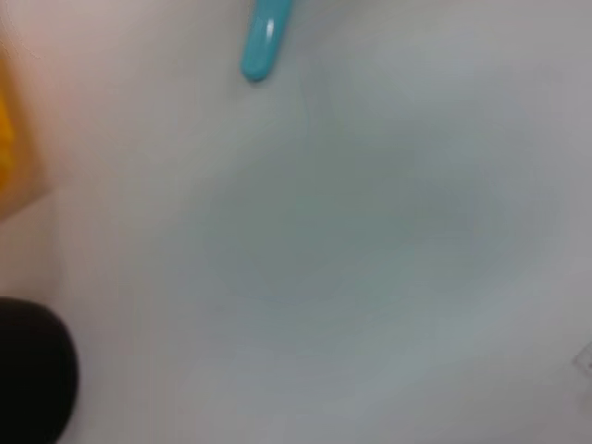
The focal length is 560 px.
The estimated depth of the spot at pixel (406, 419) from the camera is 21.6 cm.
The range from the camera to the spot at pixel (25, 87) is 31.4 cm.
Along the camera's viewing axis, the spot at pixel (86, 54) is 30.7 cm out.
Of the pair the spot at pixel (481, 310) and the spot at pixel (77, 392), the one farther out is the spot at pixel (77, 392).
From where the picture was taken, the spot at pixel (569, 26) is about 23.1 cm away.
The distance from the spot at pixel (25, 87) to the spot at pixel (428, 119) is 22.0 cm.
Looking through the camera, the spot at pixel (428, 119) is about 24.0 cm away.
The spot at pixel (569, 26) and the spot at pixel (77, 392) sit about 26.6 cm from each other.
